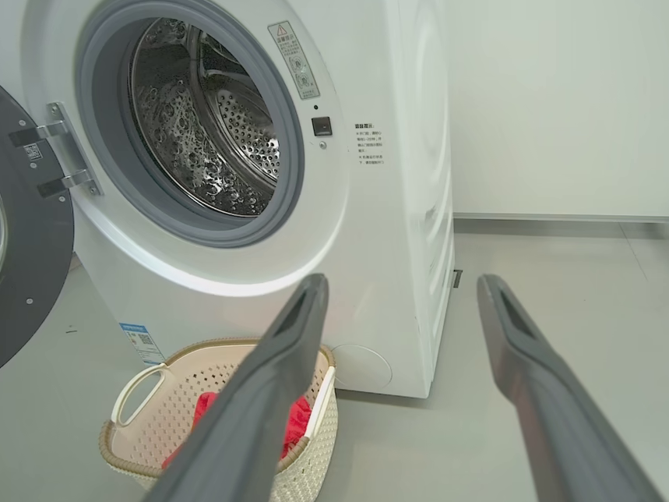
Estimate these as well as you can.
the white partition panel at x=590, y=87 depth (from camera): 31.4in
the spot at x=17, y=235 minus the spot at x=223, y=437 depth: 18.0in
relative depth the spot at x=554, y=38 wrt the spot at x=61, y=133: 8.5in
deeper of the spot at x=244, y=134 and the spot at x=358, y=478: The spot at x=244, y=134
camera range to the spot at x=332, y=61: 15.5in
straight-line distance the spot at x=223, y=437 to the white partition panel at x=590, y=87: 40.1in
